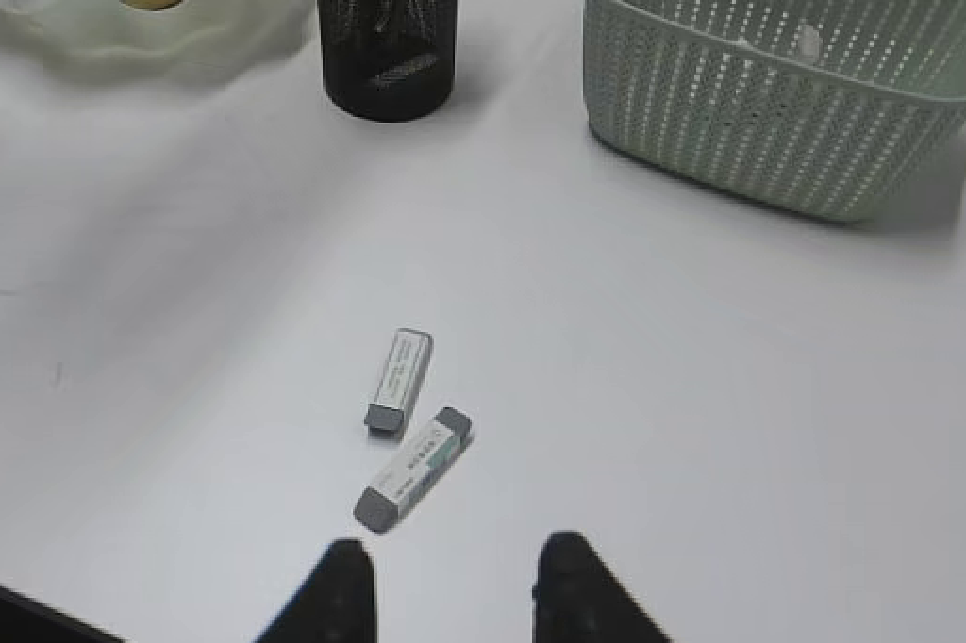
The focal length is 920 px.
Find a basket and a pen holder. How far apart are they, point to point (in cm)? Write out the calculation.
Basket: pixel (799, 104), depth ≈ 43.0 cm
Pen holder: pixel (387, 48), depth ≈ 48.2 cm
Gap in the image plane ≈ 20.0 cm
Depth gap = 48.2 - 43.0 = 5.2 cm
Total distance = √(gap in the image plane² + depth gap²) = √(20.0² + 5.2²) = 20.7 cm
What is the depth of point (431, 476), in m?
0.37
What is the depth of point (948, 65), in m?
0.50
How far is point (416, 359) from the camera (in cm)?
40.2
